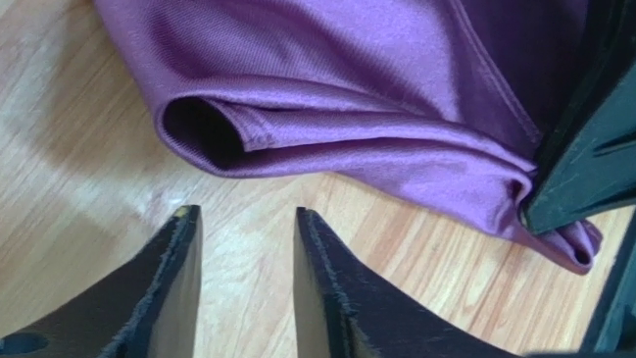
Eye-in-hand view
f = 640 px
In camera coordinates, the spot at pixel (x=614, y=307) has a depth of 334 millimeters.
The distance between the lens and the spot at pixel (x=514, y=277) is 283 millimeters.
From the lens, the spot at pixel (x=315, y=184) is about 221 millimeters away.
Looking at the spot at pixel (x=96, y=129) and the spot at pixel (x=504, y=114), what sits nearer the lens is the spot at pixel (x=96, y=129).
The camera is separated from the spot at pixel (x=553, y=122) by 286 millimeters.
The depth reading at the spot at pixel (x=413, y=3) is 244 millimeters.
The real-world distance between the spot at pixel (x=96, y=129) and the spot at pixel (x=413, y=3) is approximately 132 millimeters.
